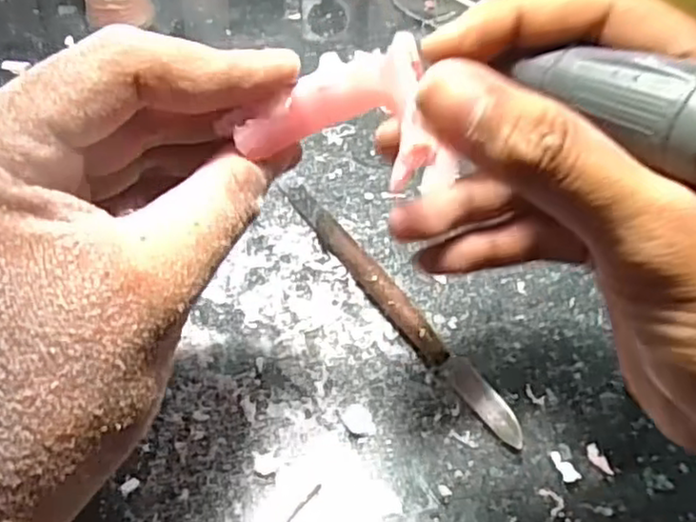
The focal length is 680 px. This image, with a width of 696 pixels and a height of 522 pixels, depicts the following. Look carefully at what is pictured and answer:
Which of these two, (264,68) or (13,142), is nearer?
(13,142)

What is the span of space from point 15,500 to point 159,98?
96 mm

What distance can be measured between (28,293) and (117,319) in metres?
0.019

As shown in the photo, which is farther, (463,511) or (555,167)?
(463,511)

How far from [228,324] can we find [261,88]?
0.411ft

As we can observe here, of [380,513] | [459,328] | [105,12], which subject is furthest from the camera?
[105,12]

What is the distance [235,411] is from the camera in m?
0.250

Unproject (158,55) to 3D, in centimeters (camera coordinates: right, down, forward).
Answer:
(-4.4, -4.7, 15.5)

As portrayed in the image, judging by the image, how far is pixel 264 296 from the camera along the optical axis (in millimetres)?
288

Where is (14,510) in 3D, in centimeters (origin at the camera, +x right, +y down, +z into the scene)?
(-7.3, 5.5, 14.6)

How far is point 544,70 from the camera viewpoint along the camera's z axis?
18.2cm

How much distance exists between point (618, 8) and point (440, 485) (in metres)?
0.157

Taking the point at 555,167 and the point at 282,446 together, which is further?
the point at 282,446

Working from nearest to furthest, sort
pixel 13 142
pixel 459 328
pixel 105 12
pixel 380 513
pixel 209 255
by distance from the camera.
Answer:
1. pixel 13 142
2. pixel 209 255
3. pixel 380 513
4. pixel 459 328
5. pixel 105 12

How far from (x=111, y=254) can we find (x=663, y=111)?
128 mm

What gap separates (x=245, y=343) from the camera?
0.889 ft

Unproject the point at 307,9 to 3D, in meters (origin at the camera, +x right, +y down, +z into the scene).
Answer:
(-0.028, -0.170, 0.459)

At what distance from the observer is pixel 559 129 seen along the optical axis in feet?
0.512

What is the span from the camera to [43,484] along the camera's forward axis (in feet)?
0.483

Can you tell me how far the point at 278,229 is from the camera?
0.315m

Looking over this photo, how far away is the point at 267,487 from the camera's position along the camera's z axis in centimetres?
23.1

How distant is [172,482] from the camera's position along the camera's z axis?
0.757 feet

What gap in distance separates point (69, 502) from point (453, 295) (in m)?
0.180
